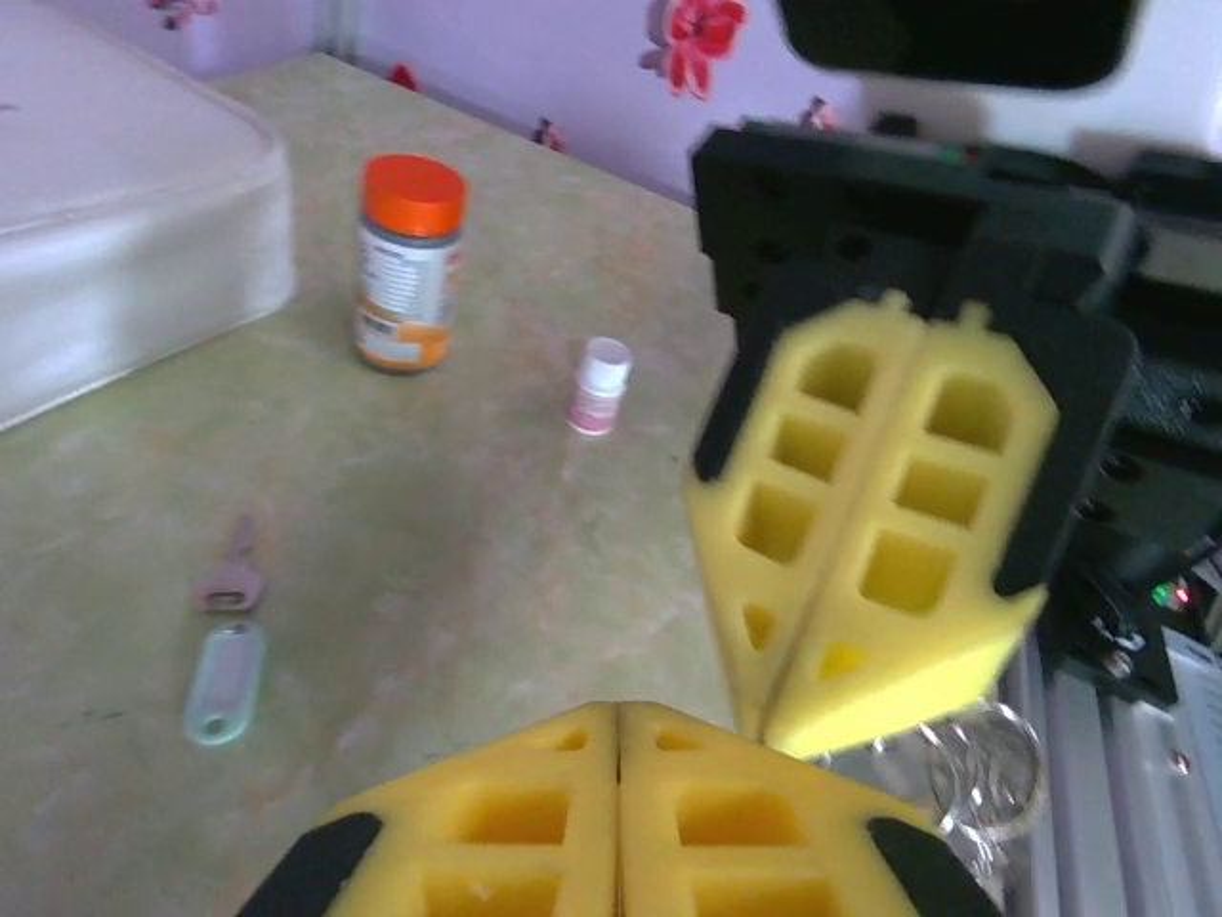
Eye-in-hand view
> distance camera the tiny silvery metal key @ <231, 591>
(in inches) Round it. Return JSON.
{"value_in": 12}
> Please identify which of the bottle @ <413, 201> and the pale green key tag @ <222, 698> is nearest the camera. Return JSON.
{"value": "pale green key tag"}
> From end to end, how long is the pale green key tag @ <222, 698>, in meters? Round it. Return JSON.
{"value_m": 0.05}
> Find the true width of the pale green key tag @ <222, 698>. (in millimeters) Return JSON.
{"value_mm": 23}
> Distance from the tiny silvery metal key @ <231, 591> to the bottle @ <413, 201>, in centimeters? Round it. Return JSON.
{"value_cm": 20}
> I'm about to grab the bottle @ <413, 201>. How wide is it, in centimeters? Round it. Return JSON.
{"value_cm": 5}
